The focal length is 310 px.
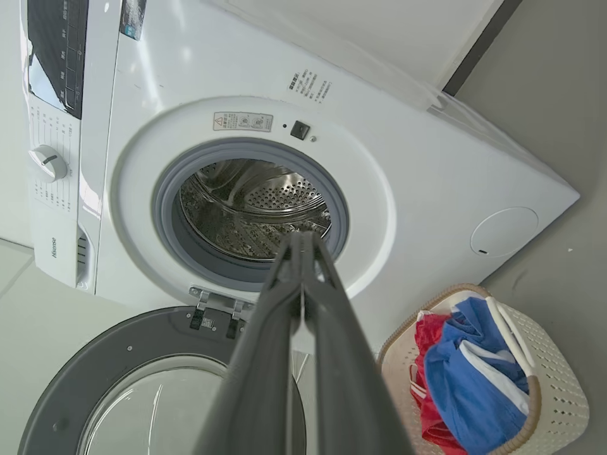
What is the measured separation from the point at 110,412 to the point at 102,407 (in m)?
0.02

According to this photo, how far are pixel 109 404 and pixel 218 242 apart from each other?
350 mm

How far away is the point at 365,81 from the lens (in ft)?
1.26

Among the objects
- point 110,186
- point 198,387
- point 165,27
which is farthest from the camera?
point 198,387

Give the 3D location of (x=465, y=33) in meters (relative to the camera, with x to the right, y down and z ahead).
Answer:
(0.446, -0.540, 0.855)

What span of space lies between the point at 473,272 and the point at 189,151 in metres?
0.55

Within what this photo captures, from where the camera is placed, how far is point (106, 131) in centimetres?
42.4

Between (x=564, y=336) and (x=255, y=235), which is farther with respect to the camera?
(x=255, y=235)

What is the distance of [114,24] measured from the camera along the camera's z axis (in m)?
0.34

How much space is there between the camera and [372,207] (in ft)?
1.72

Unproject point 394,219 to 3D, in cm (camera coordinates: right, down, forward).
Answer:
(14.9, -1.4, 52.1)

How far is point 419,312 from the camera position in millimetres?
577

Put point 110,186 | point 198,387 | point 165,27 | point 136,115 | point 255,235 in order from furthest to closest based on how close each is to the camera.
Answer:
1. point 255,235
2. point 198,387
3. point 110,186
4. point 136,115
5. point 165,27

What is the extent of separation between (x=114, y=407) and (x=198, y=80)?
0.54 m

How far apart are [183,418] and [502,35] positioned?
1.19 meters

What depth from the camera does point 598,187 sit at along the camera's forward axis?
0.51 m

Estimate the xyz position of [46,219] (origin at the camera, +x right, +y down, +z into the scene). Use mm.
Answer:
(-458, -14, 539)

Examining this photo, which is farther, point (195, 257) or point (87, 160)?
point (195, 257)

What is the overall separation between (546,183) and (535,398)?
31.3 centimetres

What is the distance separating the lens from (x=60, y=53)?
36.7 cm

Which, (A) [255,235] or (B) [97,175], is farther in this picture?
(A) [255,235]

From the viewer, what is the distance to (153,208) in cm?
52.6

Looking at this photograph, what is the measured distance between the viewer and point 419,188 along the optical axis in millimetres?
481
